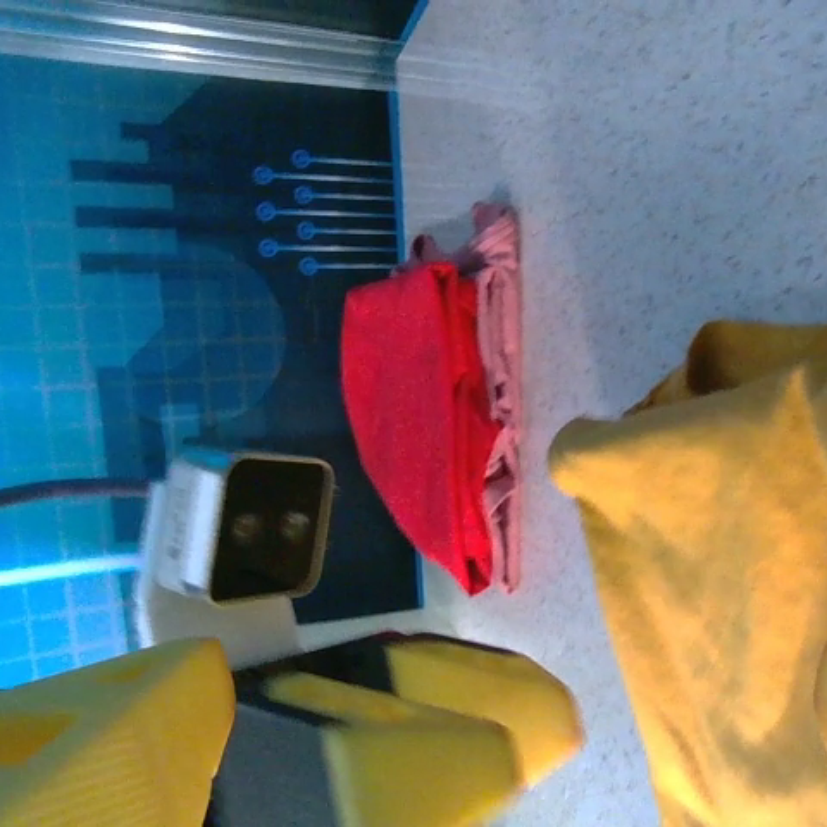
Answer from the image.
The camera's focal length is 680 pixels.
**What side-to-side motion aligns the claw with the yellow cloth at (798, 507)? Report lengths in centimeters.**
7.4 cm right.

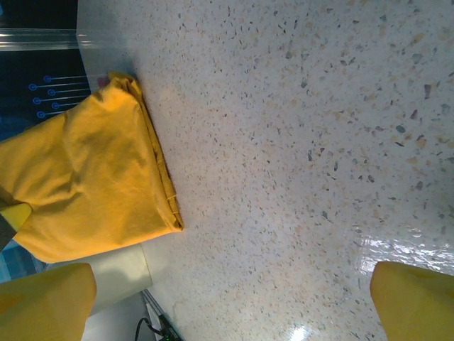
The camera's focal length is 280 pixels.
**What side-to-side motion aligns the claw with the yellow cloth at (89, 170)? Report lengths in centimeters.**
19.5 cm left.

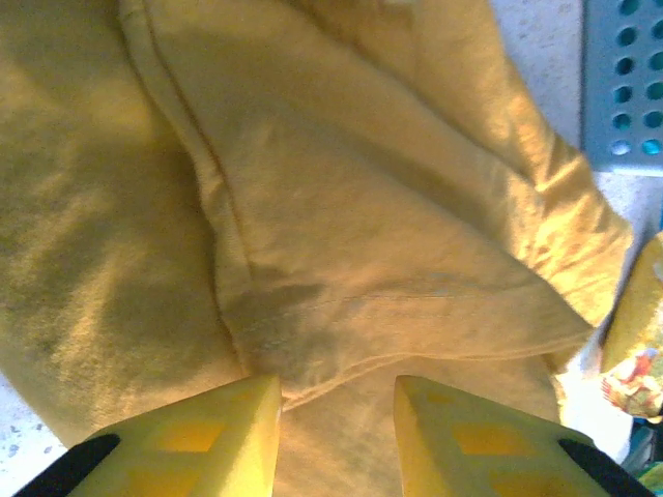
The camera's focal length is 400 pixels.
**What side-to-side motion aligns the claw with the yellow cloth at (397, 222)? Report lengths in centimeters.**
1.7 cm right.

